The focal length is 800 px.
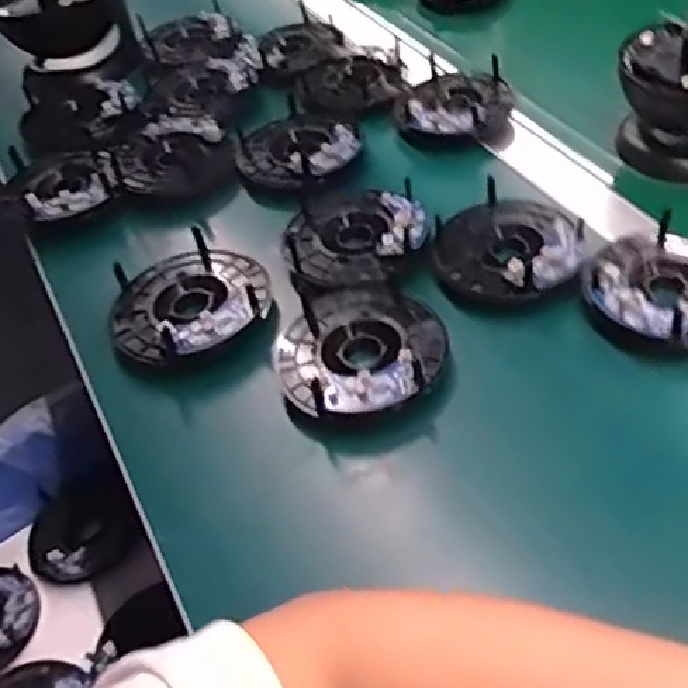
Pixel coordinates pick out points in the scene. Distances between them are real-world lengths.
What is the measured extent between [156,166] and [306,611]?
42.5cm

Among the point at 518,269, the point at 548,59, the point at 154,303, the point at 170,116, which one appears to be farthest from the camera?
the point at 548,59

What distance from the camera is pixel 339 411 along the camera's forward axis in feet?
1.505

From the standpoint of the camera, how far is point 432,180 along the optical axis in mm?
648

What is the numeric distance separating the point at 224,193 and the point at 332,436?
253 millimetres

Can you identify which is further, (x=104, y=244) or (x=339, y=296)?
(x=104, y=244)

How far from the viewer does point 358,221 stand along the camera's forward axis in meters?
0.575

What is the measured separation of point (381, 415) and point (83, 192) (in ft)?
1.033

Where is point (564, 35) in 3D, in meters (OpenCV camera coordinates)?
(0.343, -0.480, 1.185)

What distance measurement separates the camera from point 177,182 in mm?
647

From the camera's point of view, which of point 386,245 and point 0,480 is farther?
point 0,480

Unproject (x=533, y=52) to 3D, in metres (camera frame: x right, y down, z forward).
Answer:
(0.306, -0.471, 1.237)

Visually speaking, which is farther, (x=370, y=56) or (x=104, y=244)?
(x=370, y=56)

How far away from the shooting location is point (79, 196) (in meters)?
0.626

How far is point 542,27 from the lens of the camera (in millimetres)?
1183

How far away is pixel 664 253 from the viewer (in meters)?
0.514

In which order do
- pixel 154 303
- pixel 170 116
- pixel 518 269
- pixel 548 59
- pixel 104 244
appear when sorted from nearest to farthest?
pixel 518 269, pixel 154 303, pixel 104 244, pixel 170 116, pixel 548 59

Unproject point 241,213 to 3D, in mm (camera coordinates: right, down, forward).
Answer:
(-79, -104, 635)

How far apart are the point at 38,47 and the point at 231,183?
0.928 feet

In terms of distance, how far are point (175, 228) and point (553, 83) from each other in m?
0.845

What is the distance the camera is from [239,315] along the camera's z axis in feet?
1.690

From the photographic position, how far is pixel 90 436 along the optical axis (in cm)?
73.3

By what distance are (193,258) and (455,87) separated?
284mm
